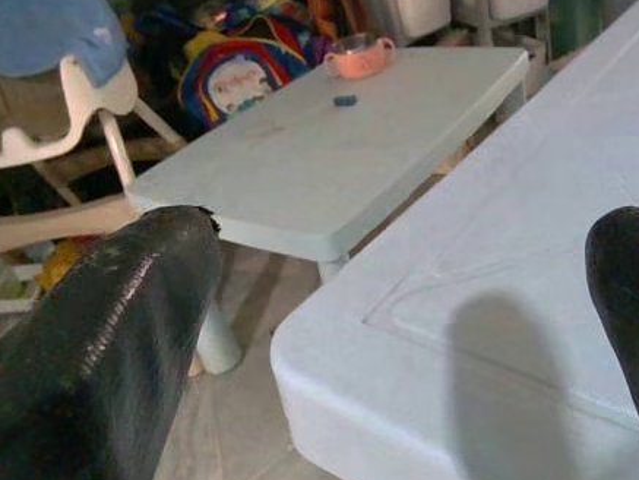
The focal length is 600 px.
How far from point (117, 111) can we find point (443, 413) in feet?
4.10

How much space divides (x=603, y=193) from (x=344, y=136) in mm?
803

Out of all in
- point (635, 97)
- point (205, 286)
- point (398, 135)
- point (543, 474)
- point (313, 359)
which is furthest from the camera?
point (398, 135)

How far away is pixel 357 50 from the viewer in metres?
1.21

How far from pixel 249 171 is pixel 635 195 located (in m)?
0.81

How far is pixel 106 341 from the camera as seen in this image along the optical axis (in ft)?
0.22

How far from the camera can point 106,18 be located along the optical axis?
4.153 ft

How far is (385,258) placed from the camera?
0.23 metres

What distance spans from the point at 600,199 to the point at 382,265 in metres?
0.09

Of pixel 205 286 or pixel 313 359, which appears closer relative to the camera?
pixel 205 286

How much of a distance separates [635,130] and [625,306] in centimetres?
21.6

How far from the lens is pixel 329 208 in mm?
832

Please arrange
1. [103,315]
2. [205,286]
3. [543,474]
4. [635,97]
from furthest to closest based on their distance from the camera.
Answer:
[635,97], [543,474], [205,286], [103,315]

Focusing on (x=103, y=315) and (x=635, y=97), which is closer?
(x=103, y=315)

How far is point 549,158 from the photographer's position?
10.37 inches

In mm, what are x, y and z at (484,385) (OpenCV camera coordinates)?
(46, 40, 164)

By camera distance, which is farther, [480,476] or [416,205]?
[416,205]

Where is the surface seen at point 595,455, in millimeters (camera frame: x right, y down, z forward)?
(65, 51, 138)

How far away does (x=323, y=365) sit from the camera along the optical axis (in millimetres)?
189

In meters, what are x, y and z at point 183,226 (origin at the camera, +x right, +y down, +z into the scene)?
(-0.020, -0.002, 0.091)

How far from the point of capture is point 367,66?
3.992ft

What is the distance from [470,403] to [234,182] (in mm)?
841

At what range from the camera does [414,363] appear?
0.18 m
